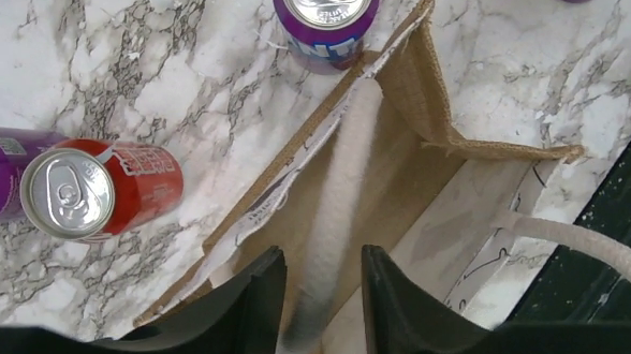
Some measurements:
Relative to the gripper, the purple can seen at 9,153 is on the left.
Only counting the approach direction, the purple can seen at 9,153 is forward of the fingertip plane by 10.7 cm.
